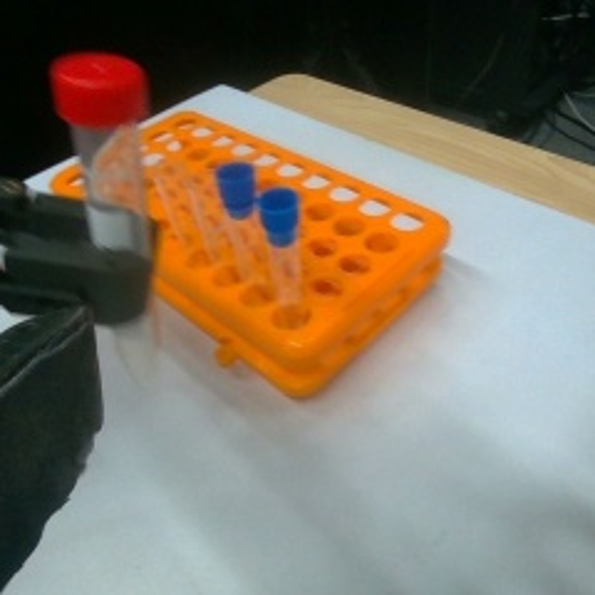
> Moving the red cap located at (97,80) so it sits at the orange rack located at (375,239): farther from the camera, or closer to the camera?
Farther.
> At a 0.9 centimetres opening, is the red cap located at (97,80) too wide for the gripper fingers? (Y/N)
Y.
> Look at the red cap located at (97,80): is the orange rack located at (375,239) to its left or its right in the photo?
Right.
